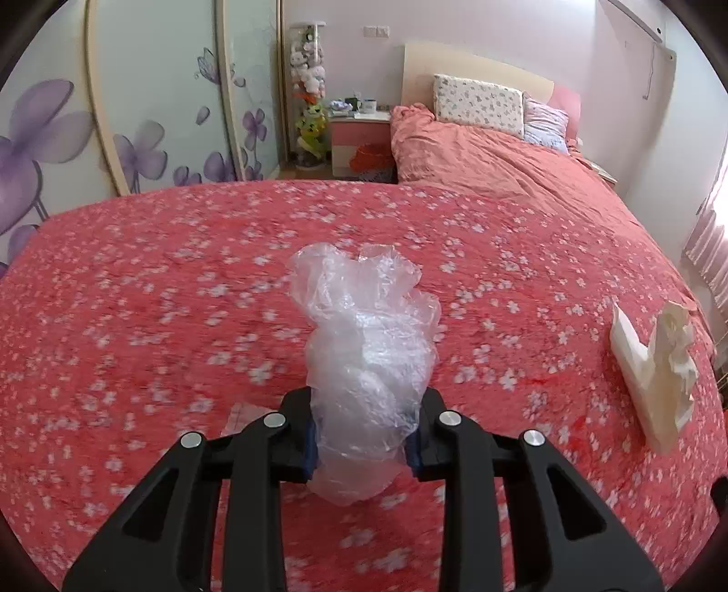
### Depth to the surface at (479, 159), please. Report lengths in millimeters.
Around 1081 mm

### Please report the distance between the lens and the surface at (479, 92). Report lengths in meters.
Around 1.386 m

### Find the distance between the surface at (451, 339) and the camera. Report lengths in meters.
Around 0.158 m

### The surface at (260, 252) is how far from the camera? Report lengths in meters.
Around 0.201 m

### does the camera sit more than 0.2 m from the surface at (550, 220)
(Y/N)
Y

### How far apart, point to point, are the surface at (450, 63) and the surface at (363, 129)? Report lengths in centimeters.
Around 82.6 cm

